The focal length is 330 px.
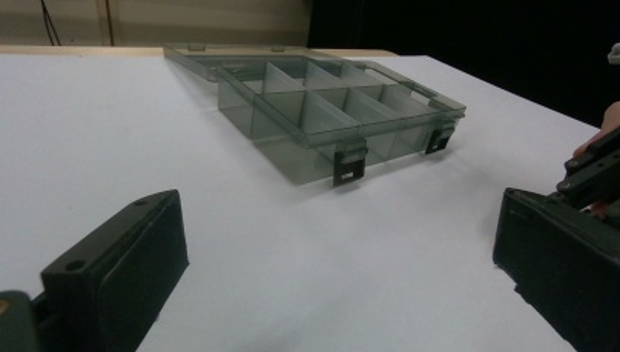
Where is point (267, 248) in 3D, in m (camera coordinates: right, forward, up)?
(-0.022, 0.176, -0.038)

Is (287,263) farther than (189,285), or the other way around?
(287,263)

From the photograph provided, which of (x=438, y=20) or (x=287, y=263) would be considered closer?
(x=287, y=263)

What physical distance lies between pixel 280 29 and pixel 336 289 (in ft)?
6.014

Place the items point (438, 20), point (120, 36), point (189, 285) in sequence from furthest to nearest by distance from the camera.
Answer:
point (120, 36) → point (438, 20) → point (189, 285)

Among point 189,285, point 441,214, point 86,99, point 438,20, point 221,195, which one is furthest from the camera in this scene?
point 438,20

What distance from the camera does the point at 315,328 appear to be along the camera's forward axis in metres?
0.145

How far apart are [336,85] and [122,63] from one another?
0.218m

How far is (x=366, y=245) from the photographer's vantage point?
19.4cm

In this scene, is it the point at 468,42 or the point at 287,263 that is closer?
the point at 287,263

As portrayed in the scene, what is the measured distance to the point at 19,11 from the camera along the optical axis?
1.074 metres

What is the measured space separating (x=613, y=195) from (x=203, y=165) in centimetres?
26.5

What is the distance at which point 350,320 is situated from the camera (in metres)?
0.151

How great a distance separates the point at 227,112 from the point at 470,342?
0.764 ft

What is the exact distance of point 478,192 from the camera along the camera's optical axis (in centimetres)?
27.0

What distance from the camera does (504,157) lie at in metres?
0.340

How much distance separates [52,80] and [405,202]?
303 millimetres

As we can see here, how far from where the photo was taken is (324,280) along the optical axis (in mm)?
166

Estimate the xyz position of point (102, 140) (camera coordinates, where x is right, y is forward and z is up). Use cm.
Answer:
(-14.0, 22.1, 2.4)

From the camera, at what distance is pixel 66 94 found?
261 millimetres

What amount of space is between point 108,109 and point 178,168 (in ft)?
0.308

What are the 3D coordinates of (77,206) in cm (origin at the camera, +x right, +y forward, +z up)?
(-12.1, 17.0, -1.6)

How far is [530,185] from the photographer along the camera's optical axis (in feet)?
0.993
